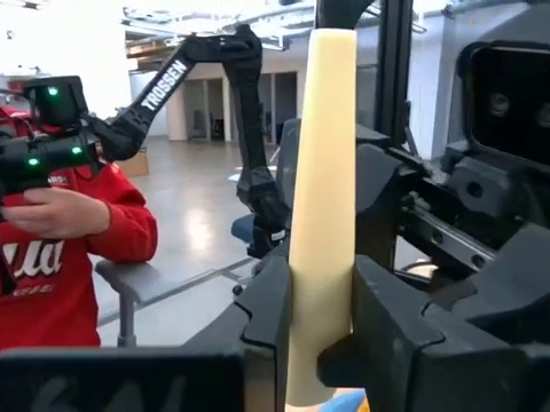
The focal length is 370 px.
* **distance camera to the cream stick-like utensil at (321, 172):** 101 millimeters
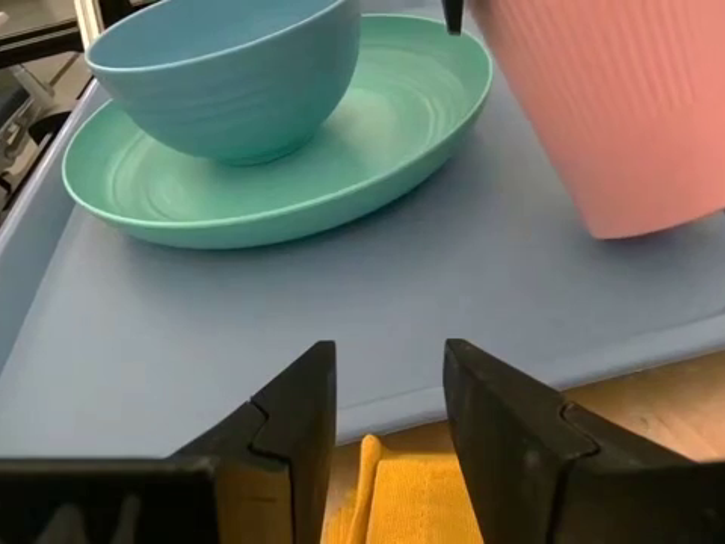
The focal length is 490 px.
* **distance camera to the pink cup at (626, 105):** 157 millimeters
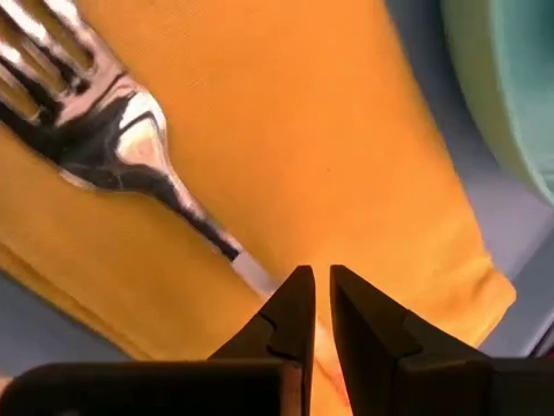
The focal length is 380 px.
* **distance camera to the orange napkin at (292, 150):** 110 millimeters
